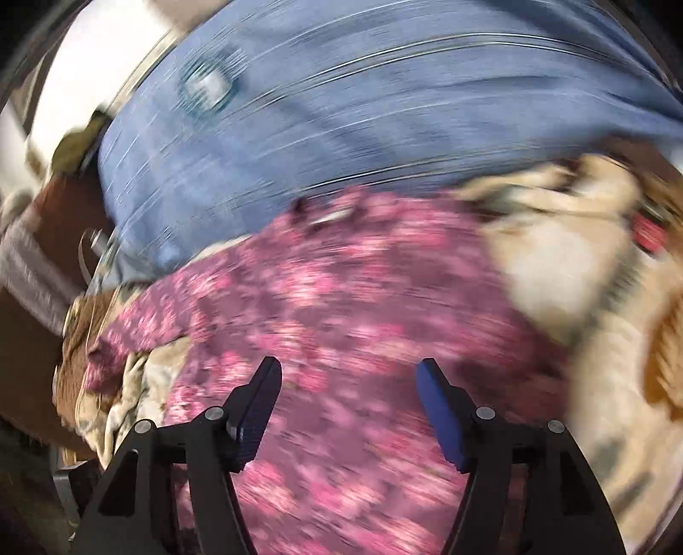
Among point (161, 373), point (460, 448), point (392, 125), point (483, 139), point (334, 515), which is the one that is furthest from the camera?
point (161, 373)

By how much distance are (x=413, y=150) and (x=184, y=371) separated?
39.3 cm

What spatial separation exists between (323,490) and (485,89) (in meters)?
0.428

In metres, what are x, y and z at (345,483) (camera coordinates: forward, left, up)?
(0.159, 0.000, -0.144)

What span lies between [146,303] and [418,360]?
18.40 inches

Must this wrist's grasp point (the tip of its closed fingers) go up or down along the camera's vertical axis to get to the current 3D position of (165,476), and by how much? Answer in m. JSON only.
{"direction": "down", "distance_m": 0.019}

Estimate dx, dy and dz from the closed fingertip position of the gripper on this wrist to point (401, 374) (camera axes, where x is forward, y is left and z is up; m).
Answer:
(0.064, -0.042, -0.027)

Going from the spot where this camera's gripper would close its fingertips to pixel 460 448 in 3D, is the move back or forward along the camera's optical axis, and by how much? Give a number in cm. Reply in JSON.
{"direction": "back", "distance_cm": 6.5}

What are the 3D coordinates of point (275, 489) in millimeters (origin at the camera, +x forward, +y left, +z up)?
(174, 61, -171)

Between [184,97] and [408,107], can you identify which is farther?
[184,97]

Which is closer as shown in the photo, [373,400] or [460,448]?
[460,448]

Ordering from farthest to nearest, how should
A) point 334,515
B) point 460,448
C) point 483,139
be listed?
1. point 483,139
2. point 334,515
3. point 460,448

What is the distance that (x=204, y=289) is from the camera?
0.321m

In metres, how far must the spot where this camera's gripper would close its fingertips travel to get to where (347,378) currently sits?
0.091

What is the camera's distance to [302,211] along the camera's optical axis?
1.093 ft

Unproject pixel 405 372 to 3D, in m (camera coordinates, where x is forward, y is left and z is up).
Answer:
(0.191, -0.046, -0.061)

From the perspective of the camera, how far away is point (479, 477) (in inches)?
2.02

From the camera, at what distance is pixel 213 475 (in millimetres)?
50

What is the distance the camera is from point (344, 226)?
299 mm

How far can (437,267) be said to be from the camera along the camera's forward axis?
0.762 feet

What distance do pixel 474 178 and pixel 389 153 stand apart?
10.8 centimetres

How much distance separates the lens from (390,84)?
0.779ft

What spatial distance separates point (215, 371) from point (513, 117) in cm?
45.7

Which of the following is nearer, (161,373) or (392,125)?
(392,125)

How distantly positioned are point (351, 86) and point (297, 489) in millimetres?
426

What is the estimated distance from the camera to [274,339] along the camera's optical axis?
0.895 ft

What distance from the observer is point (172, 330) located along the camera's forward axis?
339mm
